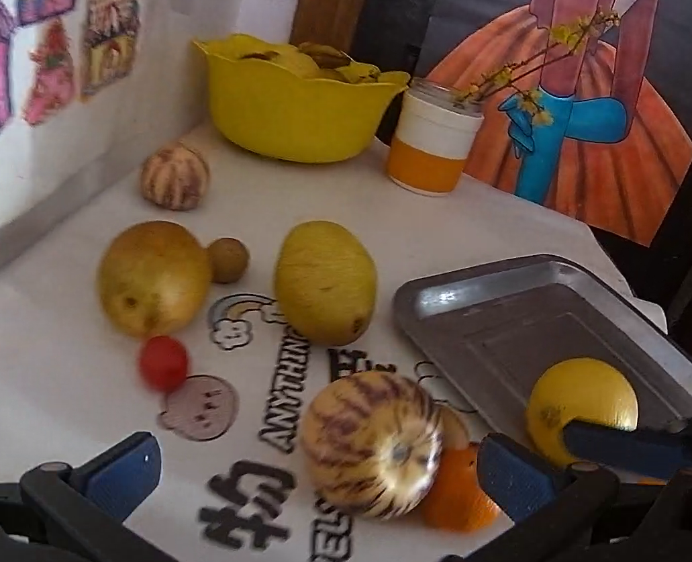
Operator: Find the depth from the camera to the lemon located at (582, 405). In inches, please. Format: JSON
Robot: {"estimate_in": 7.7}
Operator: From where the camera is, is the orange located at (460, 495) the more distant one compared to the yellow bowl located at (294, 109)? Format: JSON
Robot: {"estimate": false}
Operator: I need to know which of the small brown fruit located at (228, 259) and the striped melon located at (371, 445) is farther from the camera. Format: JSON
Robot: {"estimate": "small brown fruit"}
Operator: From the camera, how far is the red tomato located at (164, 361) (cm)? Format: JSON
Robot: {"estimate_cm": 19.2}
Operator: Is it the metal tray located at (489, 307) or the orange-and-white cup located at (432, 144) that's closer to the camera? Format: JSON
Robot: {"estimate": "metal tray"}
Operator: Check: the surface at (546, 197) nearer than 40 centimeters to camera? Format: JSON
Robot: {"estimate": false}
